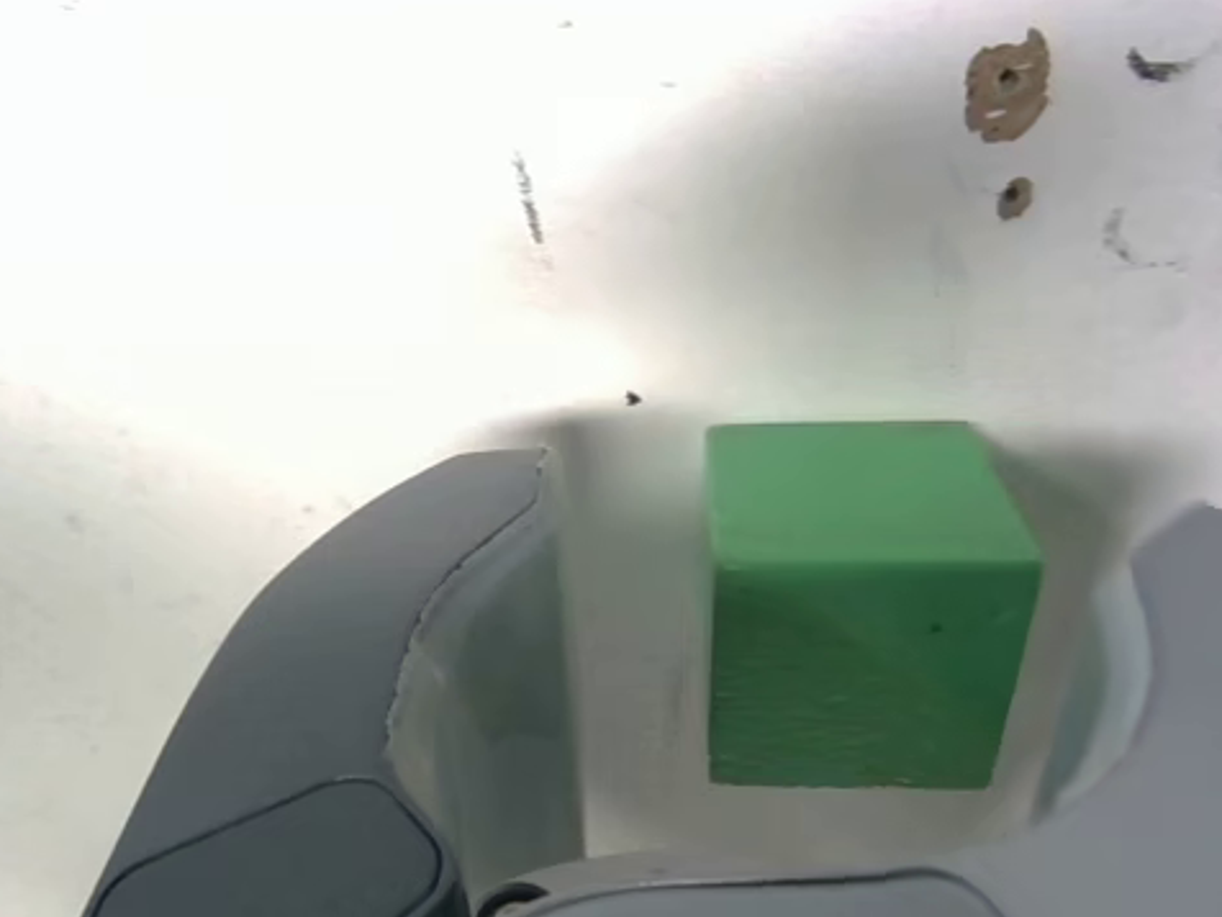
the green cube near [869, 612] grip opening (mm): 38
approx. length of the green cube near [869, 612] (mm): 54
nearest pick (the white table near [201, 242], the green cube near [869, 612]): green cube
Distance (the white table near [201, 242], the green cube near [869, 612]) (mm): 110
